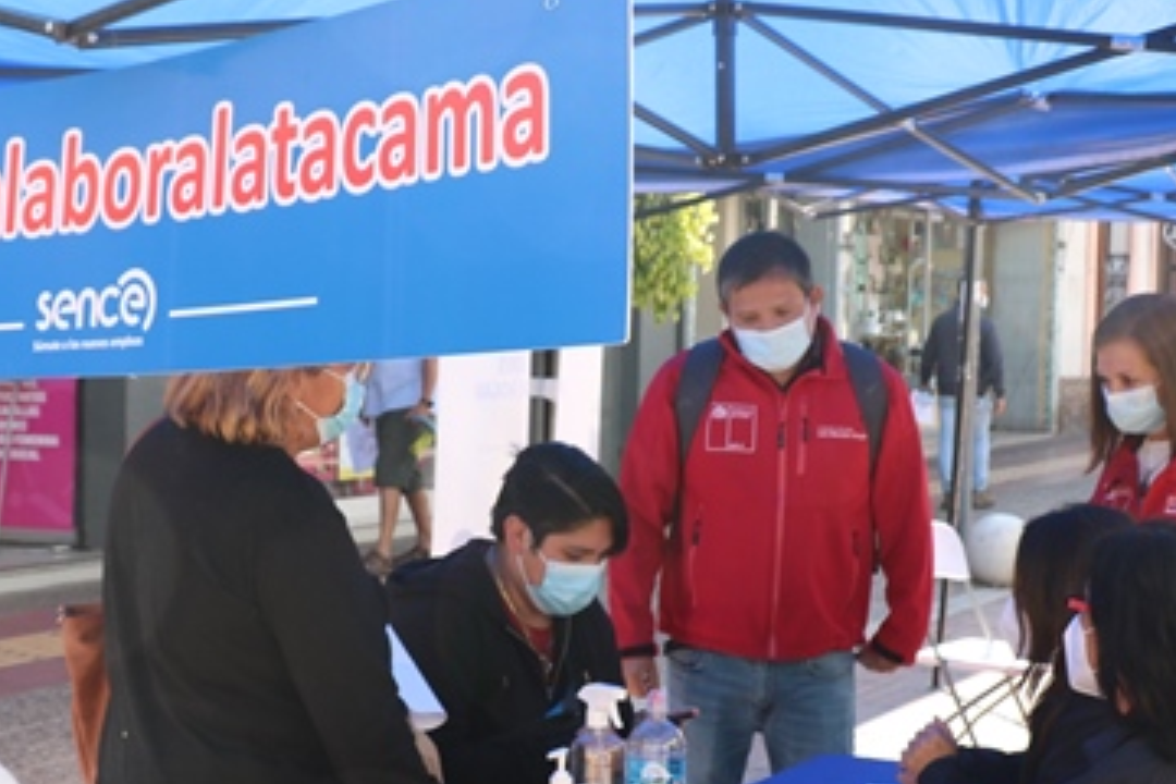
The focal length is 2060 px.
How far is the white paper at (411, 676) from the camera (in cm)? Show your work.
Edge pixels: (388, 629), (445, 720)
True size ≈ 18.5 cm
Apparent size = √((445 - 388)² + (720 - 629)²) = 107 px
Depth = focal length × true size / apparent size = 2060 × 18.5 / 107 = 356.2 cm
